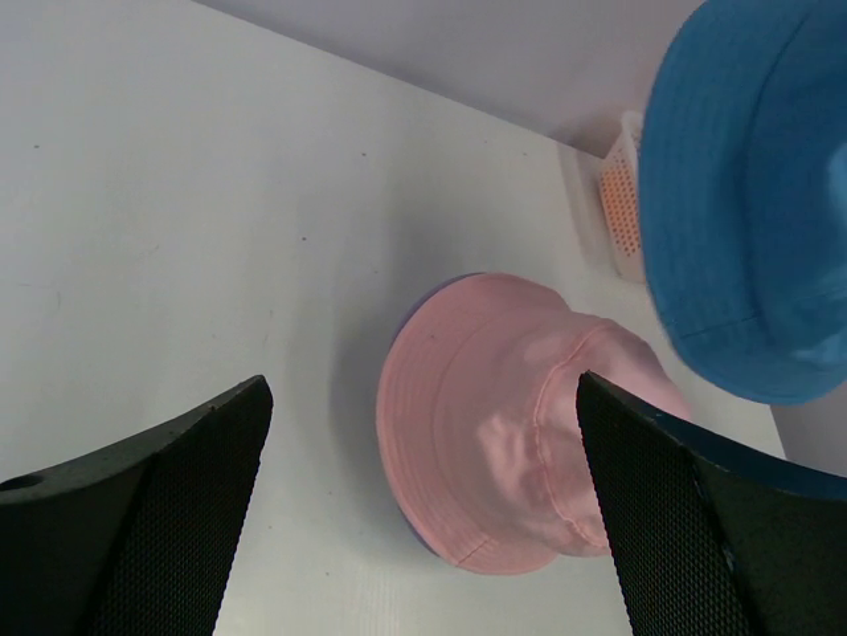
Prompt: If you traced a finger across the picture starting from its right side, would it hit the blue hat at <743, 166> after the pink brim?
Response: no

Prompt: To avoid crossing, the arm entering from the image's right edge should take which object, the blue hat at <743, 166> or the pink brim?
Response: the blue hat

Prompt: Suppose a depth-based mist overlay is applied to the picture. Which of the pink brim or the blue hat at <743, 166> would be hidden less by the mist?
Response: the blue hat

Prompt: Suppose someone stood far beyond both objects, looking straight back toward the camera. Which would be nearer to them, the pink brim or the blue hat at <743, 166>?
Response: the pink brim

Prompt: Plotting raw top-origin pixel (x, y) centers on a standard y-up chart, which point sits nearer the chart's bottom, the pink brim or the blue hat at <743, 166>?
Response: the blue hat

